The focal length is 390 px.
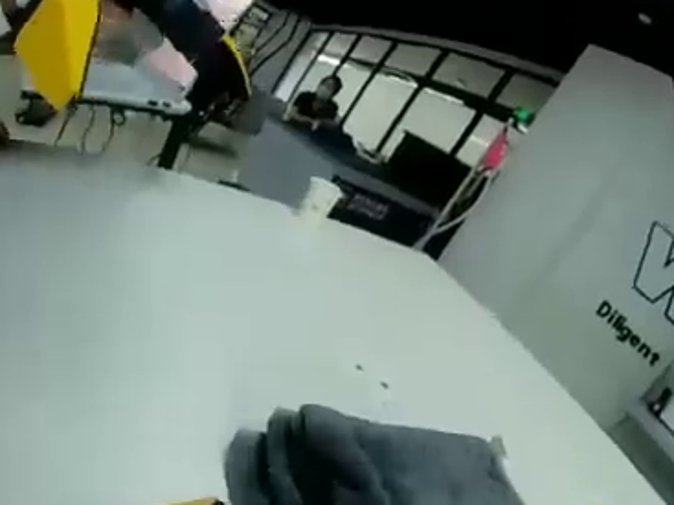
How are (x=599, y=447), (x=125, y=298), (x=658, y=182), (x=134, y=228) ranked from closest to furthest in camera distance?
(x=125, y=298) < (x=134, y=228) < (x=599, y=447) < (x=658, y=182)

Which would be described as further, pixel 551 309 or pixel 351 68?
pixel 351 68

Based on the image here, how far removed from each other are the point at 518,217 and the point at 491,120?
153.3 cm

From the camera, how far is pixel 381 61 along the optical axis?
497.1 cm

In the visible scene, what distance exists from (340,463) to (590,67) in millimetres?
3146

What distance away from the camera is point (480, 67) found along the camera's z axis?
3746mm

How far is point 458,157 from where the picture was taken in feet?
12.279

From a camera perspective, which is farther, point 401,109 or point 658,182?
point 401,109

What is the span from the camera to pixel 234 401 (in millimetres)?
271

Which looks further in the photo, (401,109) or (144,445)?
(401,109)

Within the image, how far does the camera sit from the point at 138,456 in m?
0.187

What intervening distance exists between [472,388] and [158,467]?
43.5 cm

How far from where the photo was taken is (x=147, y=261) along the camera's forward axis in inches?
14.89

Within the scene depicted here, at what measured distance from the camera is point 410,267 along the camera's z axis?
0.900 meters

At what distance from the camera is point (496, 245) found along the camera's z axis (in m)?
2.590

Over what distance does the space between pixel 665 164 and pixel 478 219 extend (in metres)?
1.445

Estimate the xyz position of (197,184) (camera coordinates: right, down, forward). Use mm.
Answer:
(-251, -130, 666)

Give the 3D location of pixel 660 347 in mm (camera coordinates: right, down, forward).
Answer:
(1911, 472, 1671)

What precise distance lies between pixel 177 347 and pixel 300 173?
2144 mm

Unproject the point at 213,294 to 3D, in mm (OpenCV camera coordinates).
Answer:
(-128, 39, 388)

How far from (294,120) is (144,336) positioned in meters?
2.833

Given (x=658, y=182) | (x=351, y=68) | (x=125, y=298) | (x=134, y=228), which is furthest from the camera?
(x=351, y=68)

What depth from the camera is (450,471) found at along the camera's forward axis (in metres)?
0.213
